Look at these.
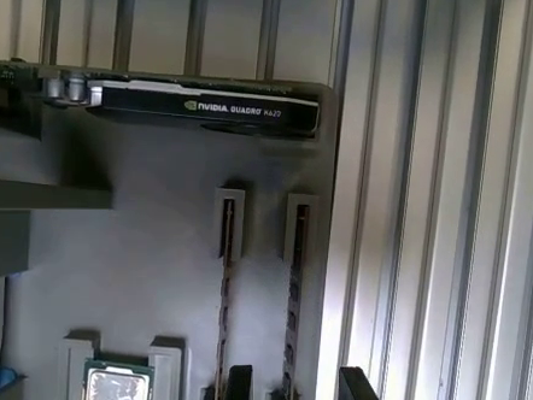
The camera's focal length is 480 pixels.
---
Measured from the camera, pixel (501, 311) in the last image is 260mm away.
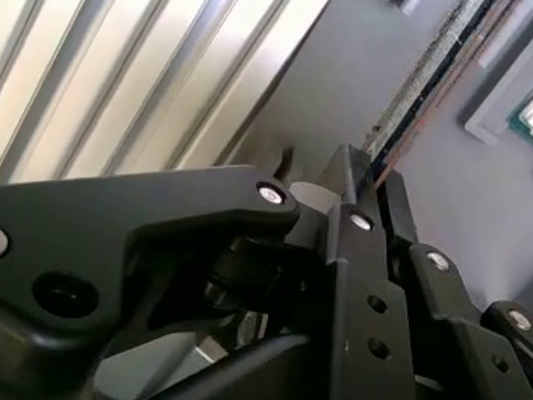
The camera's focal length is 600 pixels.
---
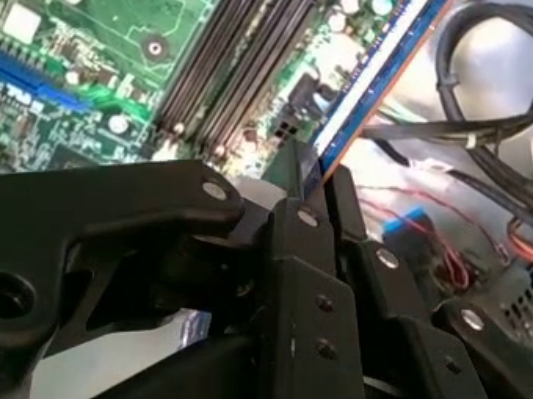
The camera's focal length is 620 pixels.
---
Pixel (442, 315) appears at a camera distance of 112mm.
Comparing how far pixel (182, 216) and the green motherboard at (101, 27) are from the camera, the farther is the green motherboard at (101, 27).
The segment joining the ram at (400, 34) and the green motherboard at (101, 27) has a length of 157mm.
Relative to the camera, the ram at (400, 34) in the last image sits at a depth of 141mm.
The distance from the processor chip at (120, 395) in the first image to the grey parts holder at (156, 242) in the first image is 82mm.
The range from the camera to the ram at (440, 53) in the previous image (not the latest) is 136mm.
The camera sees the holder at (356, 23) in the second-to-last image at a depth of 239mm.
